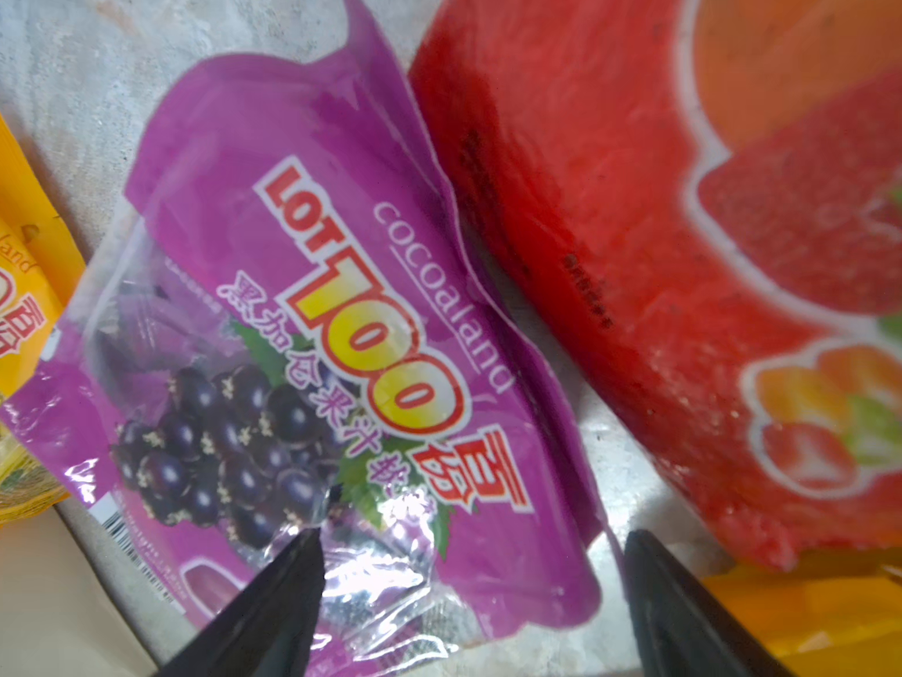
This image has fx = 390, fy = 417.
From the wrist camera, does the yellow pack at (x=18, y=305) show up left or right of the gripper?

Left.

How far must I translate sideways so my jaws align with the purple grape-printed pack at (x=289, y=370)?

Left by 45 mm.

In the image seen by the wrist camera, must the arm shift upward or downward to aim at the yellow pack at (x=18, y=305)?

Up.

How far is the yellow pack at (x=18, y=305) in front of your fingers, counting only the direction they point?

Approx. 94 mm.

